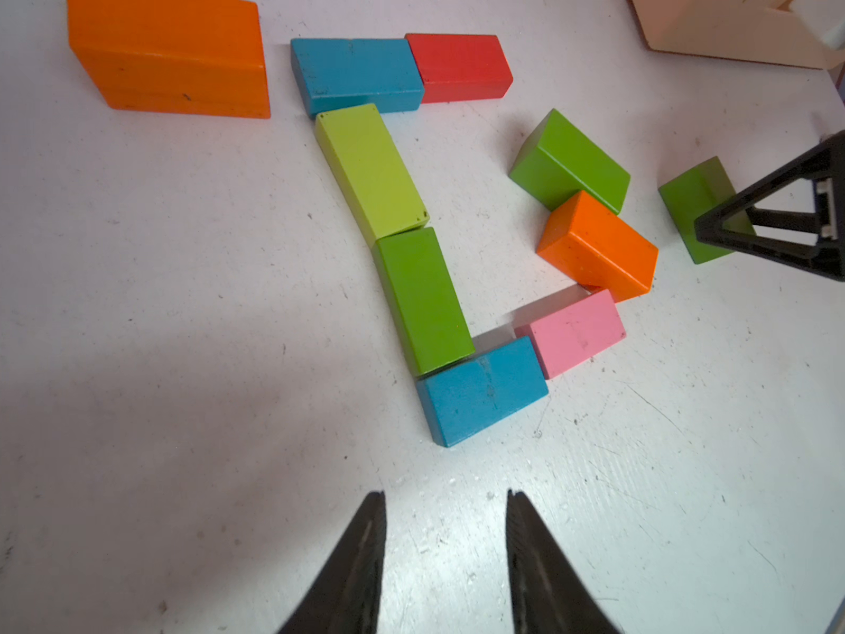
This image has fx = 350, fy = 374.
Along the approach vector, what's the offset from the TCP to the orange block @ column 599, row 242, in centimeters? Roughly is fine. 12 centimeters.
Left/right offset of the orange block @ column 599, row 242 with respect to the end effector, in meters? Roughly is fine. Right: 0.08 meters.
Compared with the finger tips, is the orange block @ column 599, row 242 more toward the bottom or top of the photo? Top.
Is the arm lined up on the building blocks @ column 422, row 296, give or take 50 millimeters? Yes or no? Yes.
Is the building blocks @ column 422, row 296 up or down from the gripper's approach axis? Up.
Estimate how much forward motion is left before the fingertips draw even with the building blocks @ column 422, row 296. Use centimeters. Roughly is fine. 8 centimeters.
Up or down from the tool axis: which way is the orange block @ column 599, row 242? Up.
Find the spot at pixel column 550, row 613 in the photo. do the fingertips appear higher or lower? Higher.
